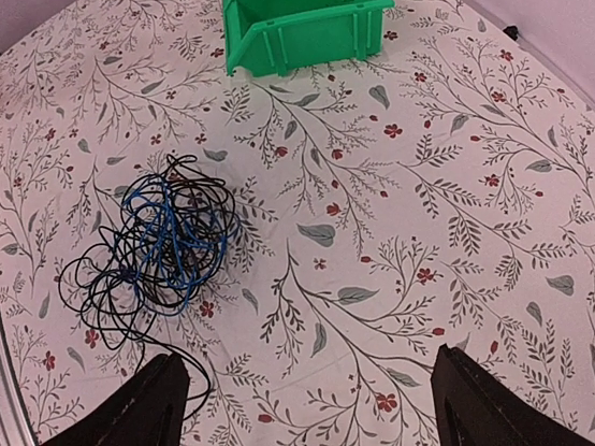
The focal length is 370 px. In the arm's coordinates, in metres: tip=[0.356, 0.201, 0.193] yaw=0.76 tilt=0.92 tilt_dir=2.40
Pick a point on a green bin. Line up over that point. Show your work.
Green bin: at (306, 0)
Spot straight below the gripper: (329, 364)
Error right in the picture ≈ -0.006 m
Error up in the picture ≈ 0.392 m
Picture right, in the arm's axes = (cos(yaw), sin(yaw)) = (cos(0.76), sin(0.76)) = (0.725, 0.689)
Picture up, in the arm's axes = (-sin(yaw), cos(yaw)) = (-0.689, 0.725)
Move = error right × picture right + error up × picture up = -0.006 × (0.725, 0.689) + 0.392 × (-0.689, 0.725) = (-0.274, 0.280) m
Target = tip + move = (0.356, 0.201) + (-0.274, 0.280) = (0.082, 0.481) m
Length of the move = √((-0.274)² + 0.280²) = 0.392 m
Lined up already (within 0.02 m)? 0.392 ≥ 0.02, so no
